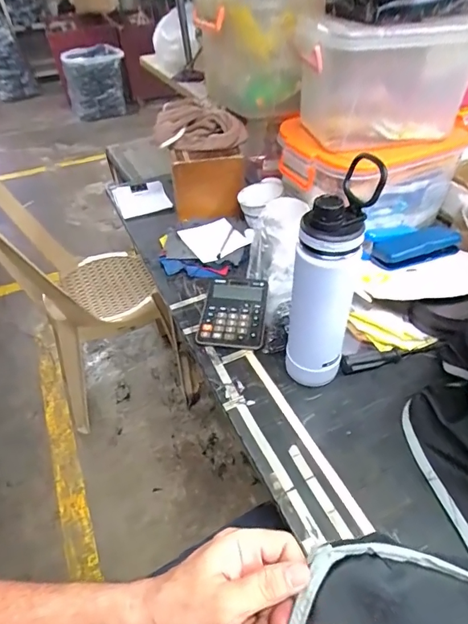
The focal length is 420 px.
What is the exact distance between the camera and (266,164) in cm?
98.3

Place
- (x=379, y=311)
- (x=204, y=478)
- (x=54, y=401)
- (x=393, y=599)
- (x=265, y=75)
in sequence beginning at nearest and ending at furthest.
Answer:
(x=393, y=599) → (x=379, y=311) → (x=265, y=75) → (x=204, y=478) → (x=54, y=401)

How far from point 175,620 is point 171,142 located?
764mm

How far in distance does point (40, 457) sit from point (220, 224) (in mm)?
1051

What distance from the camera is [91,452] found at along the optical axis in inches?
54.15

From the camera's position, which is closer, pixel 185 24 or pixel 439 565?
pixel 439 565

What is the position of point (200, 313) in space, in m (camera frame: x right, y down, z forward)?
(-0.055, 0.002, 0.686)

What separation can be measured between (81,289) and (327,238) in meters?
1.142

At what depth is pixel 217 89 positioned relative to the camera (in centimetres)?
82.4

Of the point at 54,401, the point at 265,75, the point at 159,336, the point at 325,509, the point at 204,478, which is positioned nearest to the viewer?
the point at 325,509

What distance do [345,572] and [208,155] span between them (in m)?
0.715

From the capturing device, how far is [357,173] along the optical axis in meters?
0.628

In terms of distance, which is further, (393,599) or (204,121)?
(204,121)

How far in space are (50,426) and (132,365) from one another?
0.377 m

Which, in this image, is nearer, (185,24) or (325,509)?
(325,509)

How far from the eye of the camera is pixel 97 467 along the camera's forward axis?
1331mm

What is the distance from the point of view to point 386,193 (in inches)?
28.62

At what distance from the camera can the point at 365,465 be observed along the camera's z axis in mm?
504

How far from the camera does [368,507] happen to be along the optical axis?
0.465m

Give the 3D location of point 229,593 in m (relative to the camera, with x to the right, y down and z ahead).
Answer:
(-0.003, 0.200, 0.298)

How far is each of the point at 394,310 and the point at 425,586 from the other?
1.418 feet

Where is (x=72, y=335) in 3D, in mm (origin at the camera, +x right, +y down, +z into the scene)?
(-480, 70, 1240)

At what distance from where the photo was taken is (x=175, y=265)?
784mm
